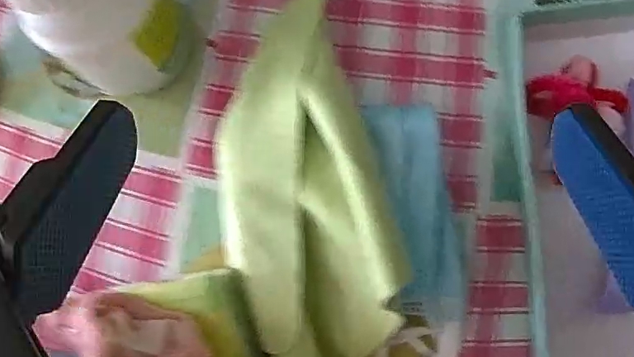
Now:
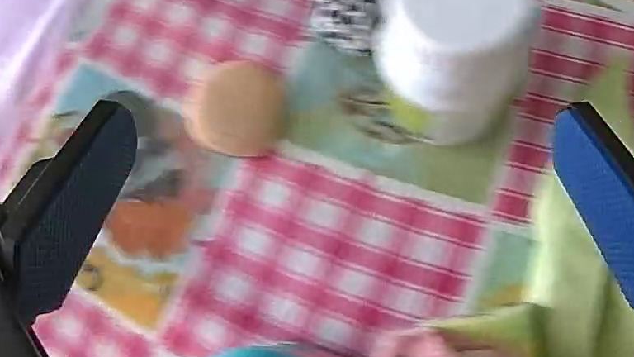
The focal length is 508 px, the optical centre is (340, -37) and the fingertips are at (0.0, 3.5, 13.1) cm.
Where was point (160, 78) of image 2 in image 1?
out of view
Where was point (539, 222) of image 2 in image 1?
[224, 174]
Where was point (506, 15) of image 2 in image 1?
out of view
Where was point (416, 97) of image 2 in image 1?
[40, 42]
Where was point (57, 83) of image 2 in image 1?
out of view
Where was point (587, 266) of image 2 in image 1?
[276, 223]
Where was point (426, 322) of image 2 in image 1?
[116, 287]
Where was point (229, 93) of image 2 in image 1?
out of view
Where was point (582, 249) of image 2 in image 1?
[266, 203]
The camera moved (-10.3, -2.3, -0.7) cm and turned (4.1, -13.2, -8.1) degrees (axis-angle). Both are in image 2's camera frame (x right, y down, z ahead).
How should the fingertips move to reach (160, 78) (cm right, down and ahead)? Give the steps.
Same point in image 1: out of view, so can't triangulate
Depth ~ 26.9 cm
Right of the camera ~ -10.1 cm
Down from the camera ~ 6.5 cm
Offset = (right, down, depth) - fingertips = (-10.1, 6.5, 26.9) - (0.0, 3.5, 13.1) = (-10.1, 3.0, 13.8) cm
Between the fingers? no
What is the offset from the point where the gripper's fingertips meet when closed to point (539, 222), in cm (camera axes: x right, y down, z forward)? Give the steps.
Same point in image 1: (224, 174)
Lens distortion: too large to triangulate
Depth ~ 18.9 cm
Right of the camera ~ 8.7 cm
Down from the camera ~ 11.3 cm
Offset = (right, down, depth) - fingertips = (8.7, 11.3, 18.9) - (0.0, 3.5, 13.1) = (8.7, 7.8, 5.8) cm
Between the fingers? no
